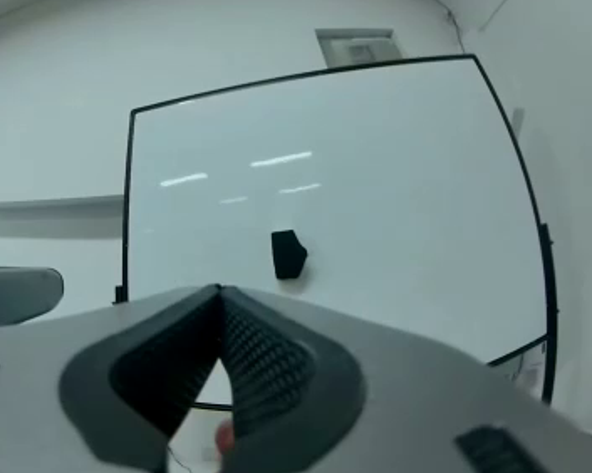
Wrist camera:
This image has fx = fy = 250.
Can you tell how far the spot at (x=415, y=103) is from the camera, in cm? 65.7 centimetres or so.
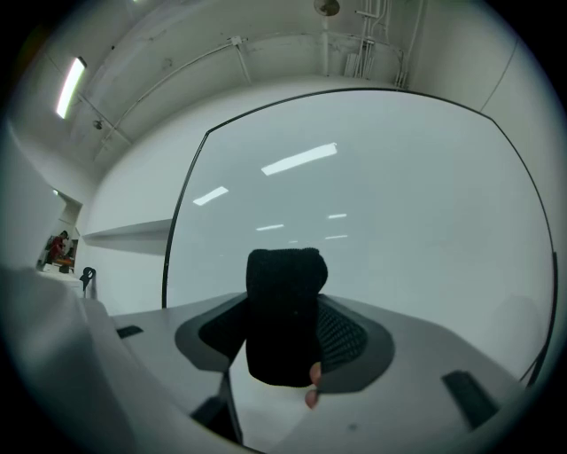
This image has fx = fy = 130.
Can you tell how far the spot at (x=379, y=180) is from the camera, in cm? 16.2 centimetres or so.
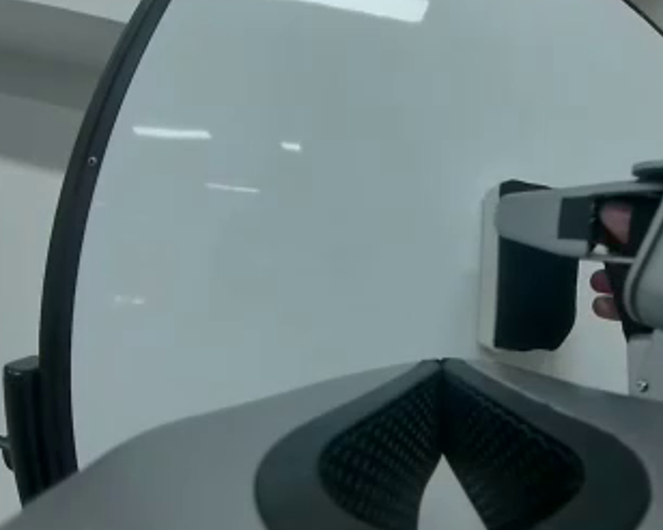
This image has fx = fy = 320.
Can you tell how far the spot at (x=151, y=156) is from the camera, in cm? 18.5 centimetres or so.
